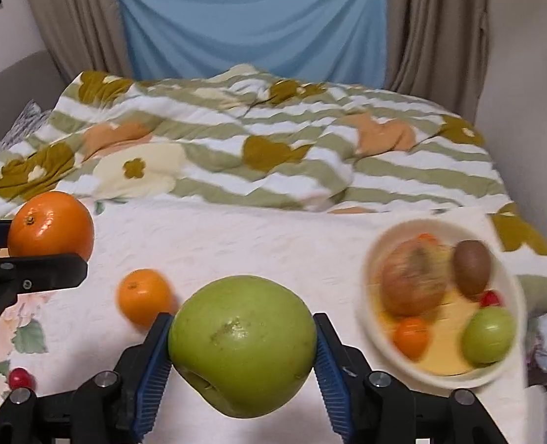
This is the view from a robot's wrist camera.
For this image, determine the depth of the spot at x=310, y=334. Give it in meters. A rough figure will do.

It's roughly 0.10 m from the lens.

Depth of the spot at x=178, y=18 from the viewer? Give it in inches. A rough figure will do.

48 in from the camera.

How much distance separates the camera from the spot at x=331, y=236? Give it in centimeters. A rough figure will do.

That's 36 cm.

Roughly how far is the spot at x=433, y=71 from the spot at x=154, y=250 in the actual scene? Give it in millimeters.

Approximately 1402 mm.

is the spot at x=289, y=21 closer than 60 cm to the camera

No

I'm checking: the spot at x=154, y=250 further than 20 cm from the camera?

Yes

